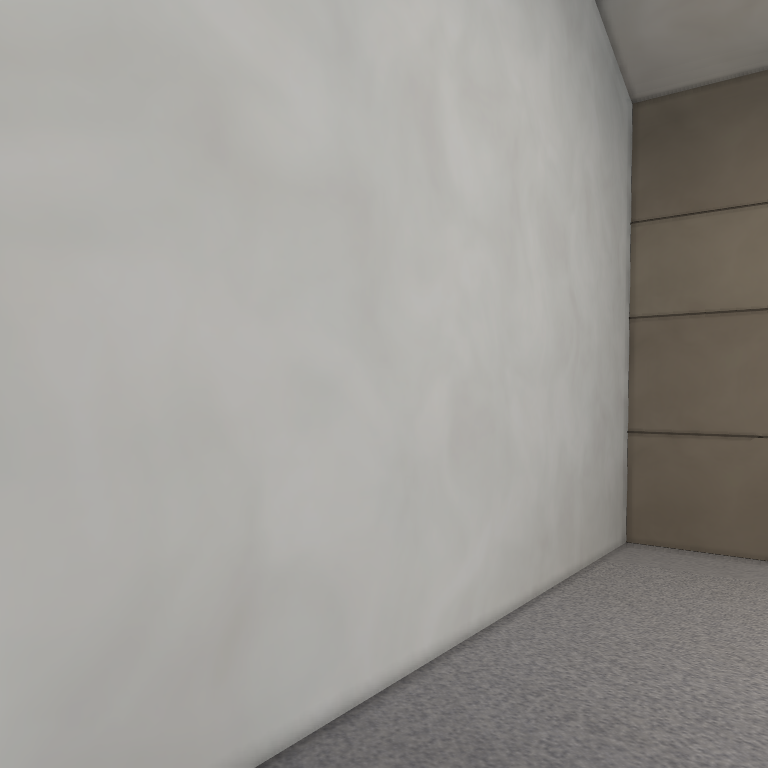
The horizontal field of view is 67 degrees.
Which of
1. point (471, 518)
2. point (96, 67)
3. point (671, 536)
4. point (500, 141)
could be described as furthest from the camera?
point (671, 536)

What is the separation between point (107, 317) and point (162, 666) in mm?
442

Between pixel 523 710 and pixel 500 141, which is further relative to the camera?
pixel 500 141

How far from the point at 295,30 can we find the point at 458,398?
0.87m

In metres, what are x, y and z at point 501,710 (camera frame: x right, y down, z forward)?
(0.223, 0.620, 1.098)

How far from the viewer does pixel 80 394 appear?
0.65 meters

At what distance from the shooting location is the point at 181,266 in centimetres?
76.2

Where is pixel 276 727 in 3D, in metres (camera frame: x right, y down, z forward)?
(-0.168, 0.537, 0.905)

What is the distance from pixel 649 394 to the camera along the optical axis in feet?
10.68

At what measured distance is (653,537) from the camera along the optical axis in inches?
124.61

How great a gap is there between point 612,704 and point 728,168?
3.07 meters

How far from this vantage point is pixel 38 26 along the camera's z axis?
0.61m

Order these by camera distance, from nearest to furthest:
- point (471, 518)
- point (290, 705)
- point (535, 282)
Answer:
point (290, 705) → point (471, 518) → point (535, 282)

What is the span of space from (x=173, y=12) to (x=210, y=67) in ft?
0.24

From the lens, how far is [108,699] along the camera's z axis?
0.67 meters

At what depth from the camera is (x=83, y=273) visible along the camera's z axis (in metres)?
0.65

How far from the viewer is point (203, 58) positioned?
79.4 cm

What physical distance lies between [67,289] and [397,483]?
2.477ft

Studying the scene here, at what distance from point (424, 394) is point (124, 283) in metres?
0.75

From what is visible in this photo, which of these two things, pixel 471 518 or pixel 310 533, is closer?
pixel 310 533

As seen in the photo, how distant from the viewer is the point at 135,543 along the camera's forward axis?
27.69 inches

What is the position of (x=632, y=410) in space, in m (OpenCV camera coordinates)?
(1.415, 0.151, 3.295)
